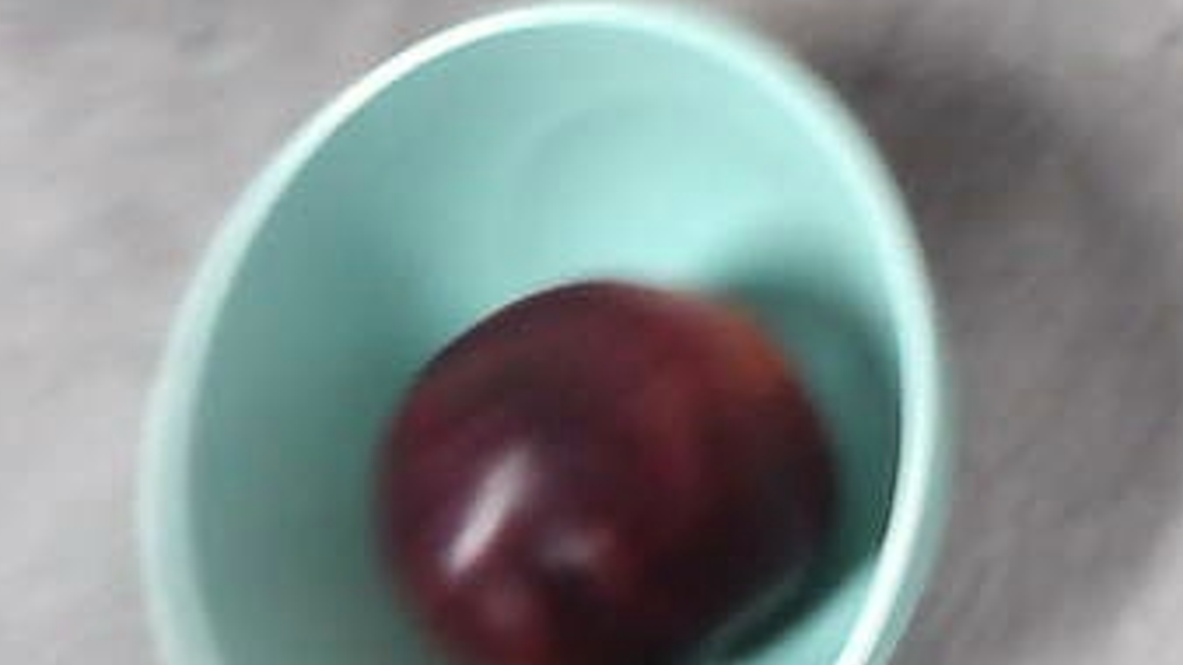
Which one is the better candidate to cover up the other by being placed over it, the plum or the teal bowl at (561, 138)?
The teal bowl.
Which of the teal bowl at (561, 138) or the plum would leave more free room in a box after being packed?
The plum.
